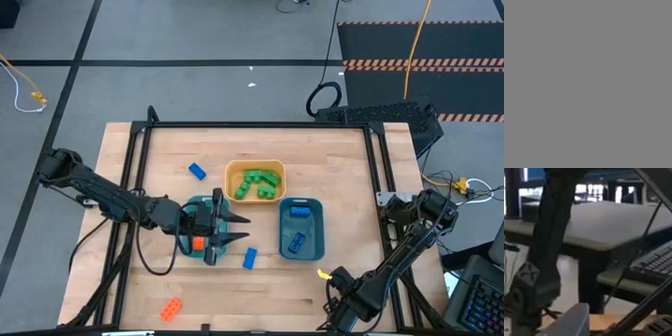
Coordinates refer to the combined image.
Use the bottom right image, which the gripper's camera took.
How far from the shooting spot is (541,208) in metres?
0.530

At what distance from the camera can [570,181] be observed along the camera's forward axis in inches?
19.93

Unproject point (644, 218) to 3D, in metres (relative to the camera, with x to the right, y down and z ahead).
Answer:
(0.192, -0.112, 1.157)

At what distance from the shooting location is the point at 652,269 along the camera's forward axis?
0.808 m

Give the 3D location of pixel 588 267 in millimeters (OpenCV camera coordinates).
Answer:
(2, 40, 883)

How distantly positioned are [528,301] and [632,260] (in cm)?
37.2

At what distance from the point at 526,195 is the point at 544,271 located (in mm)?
472

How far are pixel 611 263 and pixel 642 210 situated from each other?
495 millimetres

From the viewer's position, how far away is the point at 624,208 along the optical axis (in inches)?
51.69

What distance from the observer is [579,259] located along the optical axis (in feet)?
2.927

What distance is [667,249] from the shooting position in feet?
3.155

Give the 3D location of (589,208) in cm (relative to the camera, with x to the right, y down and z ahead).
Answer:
(0.7, -16.3, 128.7)

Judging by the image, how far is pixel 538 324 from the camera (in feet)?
2.086

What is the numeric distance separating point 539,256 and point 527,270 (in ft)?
0.115

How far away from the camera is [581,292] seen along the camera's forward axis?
0.896 m

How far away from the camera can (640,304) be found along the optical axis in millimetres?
607
